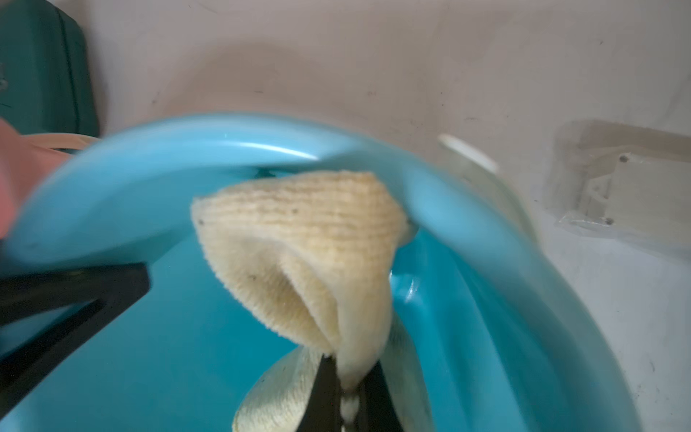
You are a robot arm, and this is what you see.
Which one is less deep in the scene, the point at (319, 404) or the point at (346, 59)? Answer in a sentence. Between the point at (319, 404) and the point at (346, 59), the one closer to the camera is the point at (319, 404).
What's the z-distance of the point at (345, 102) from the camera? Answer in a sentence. The point at (345, 102) lies at roughly 0.294 m from the camera.
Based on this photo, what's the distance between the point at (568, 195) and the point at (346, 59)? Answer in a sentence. The point at (346, 59) lies at a distance from the point at (568, 195) of about 0.280 m.
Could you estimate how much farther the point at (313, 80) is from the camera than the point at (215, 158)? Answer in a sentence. The offset in depth of the point at (313, 80) relative to the point at (215, 158) is 0.237 m.
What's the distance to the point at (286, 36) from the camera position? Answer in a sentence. The camera is separated from the point at (286, 36) by 0.310 m.
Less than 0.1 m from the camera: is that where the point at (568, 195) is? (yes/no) No.
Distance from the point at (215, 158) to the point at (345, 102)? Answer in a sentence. The Euclidean distance from the point at (345, 102) to the point at (215, 158) measures 0.258 m.
